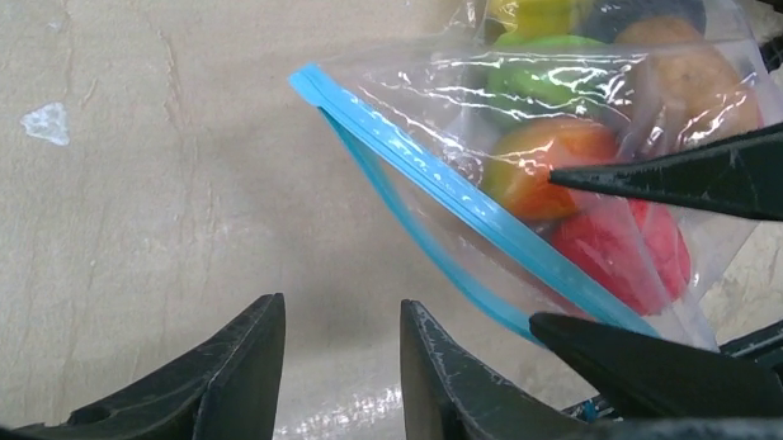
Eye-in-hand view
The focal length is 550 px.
Prompt: Would the orange-green fruit located at (561, 140) be right of centre in a horizontally flipped copy of this image?
Response: No.

Prompt: To crop this photo so the teal zip strip located at (359, 123) is cut out but the orange-green fruit located at (561, 140) stays in, which side should be trimmed: right or left?
Response: Left.

